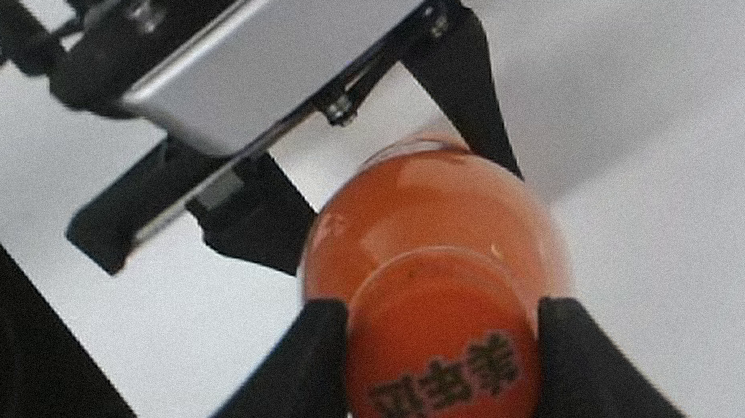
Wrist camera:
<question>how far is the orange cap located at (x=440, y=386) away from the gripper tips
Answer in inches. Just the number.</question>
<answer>0.4</answer>
